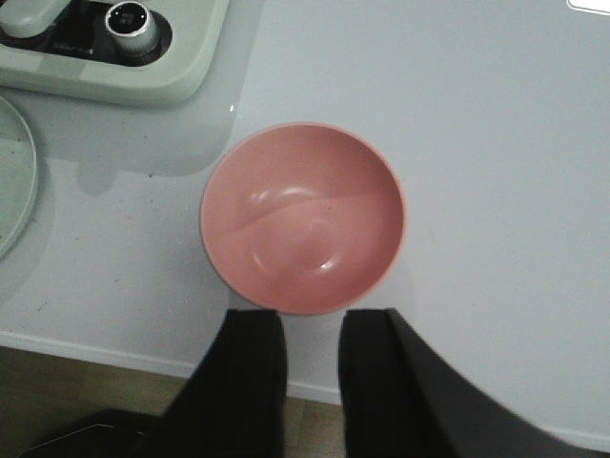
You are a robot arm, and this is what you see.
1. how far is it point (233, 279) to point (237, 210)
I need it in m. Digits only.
0.065
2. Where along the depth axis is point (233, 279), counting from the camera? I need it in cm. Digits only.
29.7
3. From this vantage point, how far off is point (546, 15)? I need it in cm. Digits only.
43.6
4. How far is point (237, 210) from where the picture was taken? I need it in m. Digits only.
0.345
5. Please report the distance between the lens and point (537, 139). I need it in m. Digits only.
0.393
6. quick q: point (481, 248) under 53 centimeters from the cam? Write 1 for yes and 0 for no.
1
